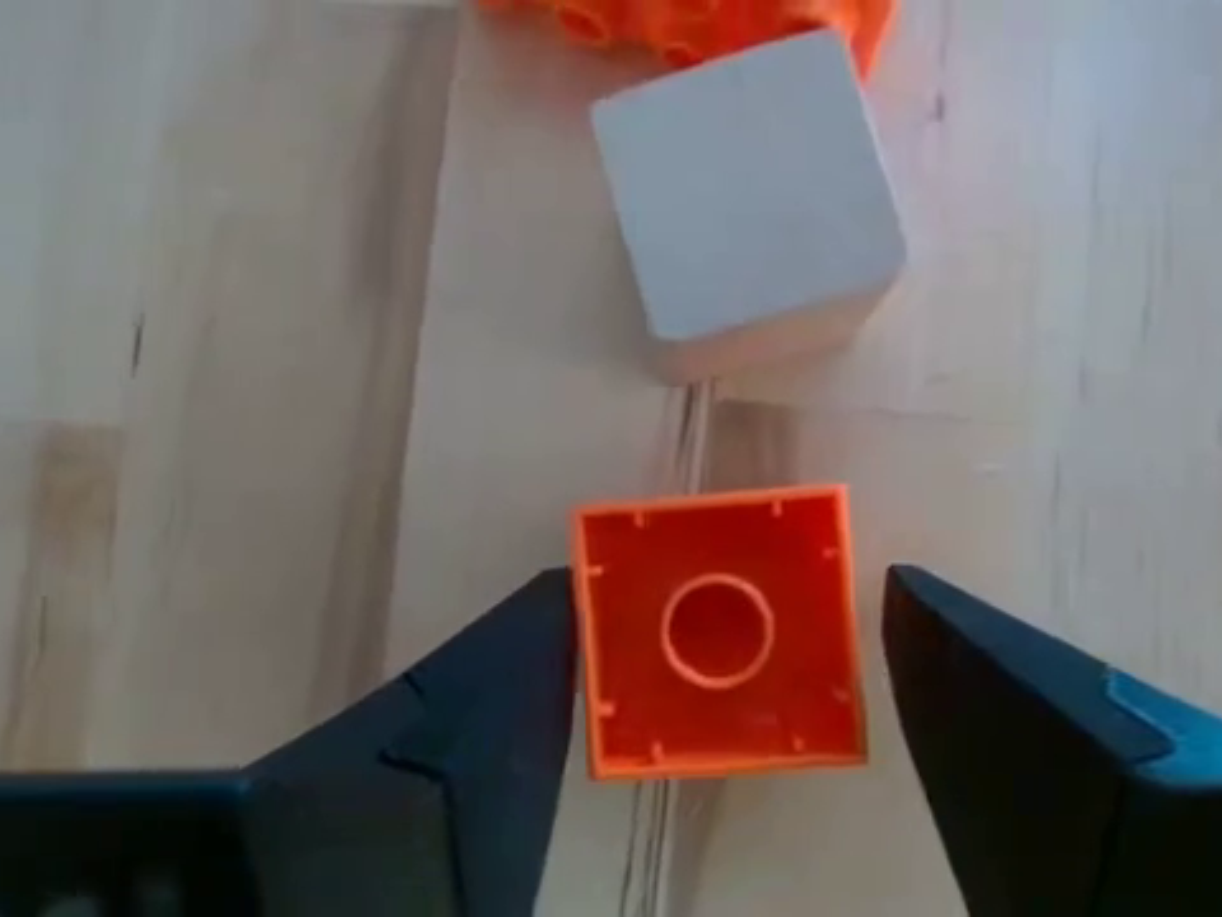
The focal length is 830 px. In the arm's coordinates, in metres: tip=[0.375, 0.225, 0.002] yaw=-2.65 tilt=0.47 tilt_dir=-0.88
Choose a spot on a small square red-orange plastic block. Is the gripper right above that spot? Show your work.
Small square red-orange plastic block: at (711, 574)
Spot straight below the gripper: (739, 601)
Offset right in the picture ≈ -0.003 m
Offset up in the picture ≈ 0.004 m
Picture right, in the arm's axes = (cos(yaw), sin(yaw)) = (cos(-2.65), sin(-2.65)) = (-0.882, -0.472)
Picture up, in the arm's axes = (-sin(yaw), cos(yaw)) = (0.472, -0.882)
Move = offset right × picture right + offset up × picture up = -0.003 × (-0.882, -0.472) + 0.004 × (0.472, -0.882) = (0.005, -0.002) m
New position = tip + move = (0.375, 0.225) + (0.005, -0.002) = (0.380, 0.223) m
Distance to move = √(0.005² + (-0.002)²) = 0.005 m
Lined up (within 0.02 m)? 0.005 < 0.02, so yes
